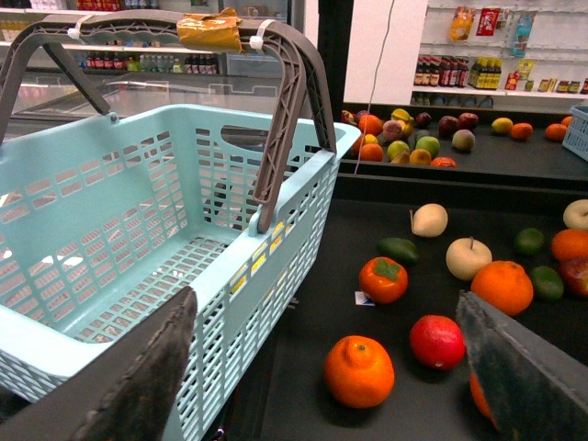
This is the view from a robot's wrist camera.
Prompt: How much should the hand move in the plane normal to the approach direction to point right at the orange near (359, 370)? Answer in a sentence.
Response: The in-plane displacement between the gripper axis and the orange near (359, 370) amounts to 0.076 m right and 0.325 m down.

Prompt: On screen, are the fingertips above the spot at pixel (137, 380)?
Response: Yes.

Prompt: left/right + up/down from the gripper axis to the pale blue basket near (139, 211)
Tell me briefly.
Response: Move 0.208 m left and 0.154 m down.

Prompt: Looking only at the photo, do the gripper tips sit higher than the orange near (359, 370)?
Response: Yes.

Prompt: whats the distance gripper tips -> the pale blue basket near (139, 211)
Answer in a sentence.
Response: The pale blue basket near (139, 211) is located 0.428 m from the end effector's fingertips.

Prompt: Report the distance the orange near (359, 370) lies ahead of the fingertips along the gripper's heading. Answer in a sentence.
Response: Along the gripper's pointing direction, the orange near (359, 370) lies ahead of the fingertips by 0.232 m.

